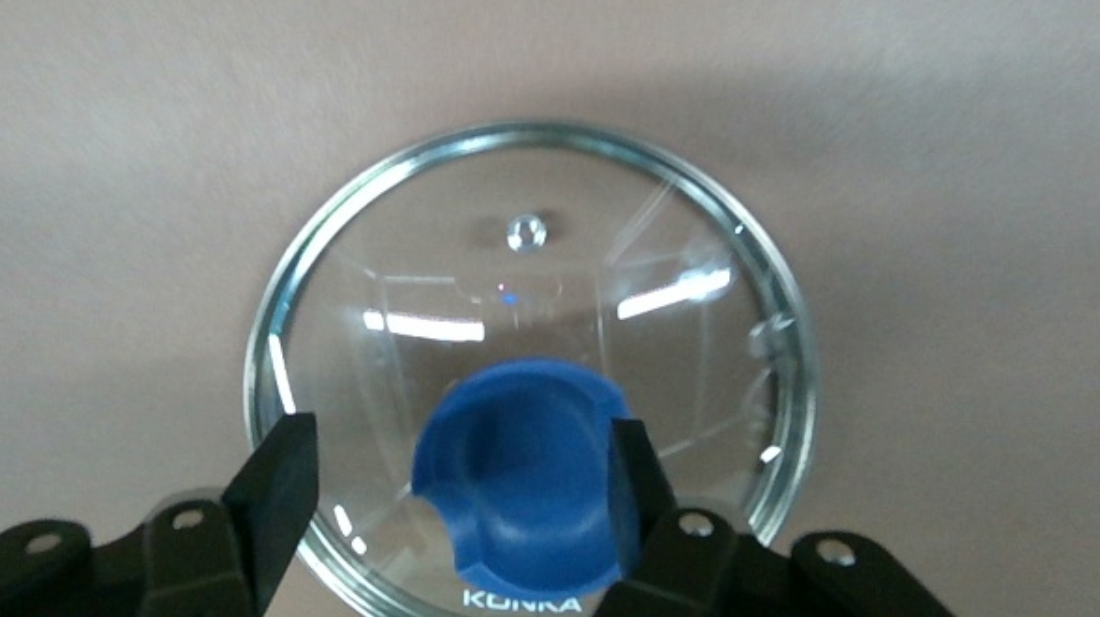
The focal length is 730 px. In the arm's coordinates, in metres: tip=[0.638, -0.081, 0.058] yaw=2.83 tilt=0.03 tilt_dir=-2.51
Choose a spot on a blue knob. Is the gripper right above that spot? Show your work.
Blue knob: pixel (526, 475)
Going straight down, the gripper lands at: (463, 461)
Offset right in the picture ~ 0.015 m
Offset up in the picture ~ -0.004 m
Picture right, in the arm's axes = (cos(yaw), sin(yaw)) = (cos(2.83), sin(2.83)) = (-0.952, 0.307)
Picture up, in the arm's axes = (-sin(yaw), cos(yaw)) = (-0.307, -0.952)
Move = offset right * picture right + offset up * picture up = 0.015 * (-0.952, 0.307) + (-0.004) * (-0.307, -0.952) = (-0.013, 0.008) m
New position = tip + move = (0.638, -0.081) + (-0.013, 0.008) = (0.625, -0.073) m
Distance to move = sqrt((-0.013)**2 + 0.008**2) = 0.015 m
Lined up (within 0.02 m)? 0.015 < 0.02, so yes
